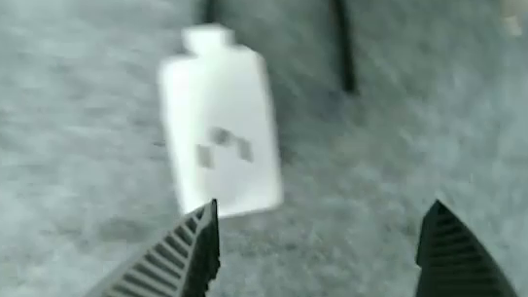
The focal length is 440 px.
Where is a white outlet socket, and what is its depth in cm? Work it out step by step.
Location: (220, 146)
Edge pixels: (205, 24), (230, 215)
Size in the image = √((230 − 205)² + (215 − 24)²) = 193 px
Real size ≈ 5.9 cm
Depth = focal length × real size ÷ size in the image = 440 × 5.9 ÷ 193 = 13.5 cm
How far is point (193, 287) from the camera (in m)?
0.093
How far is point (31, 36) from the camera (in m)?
0.126
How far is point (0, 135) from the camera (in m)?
0.135
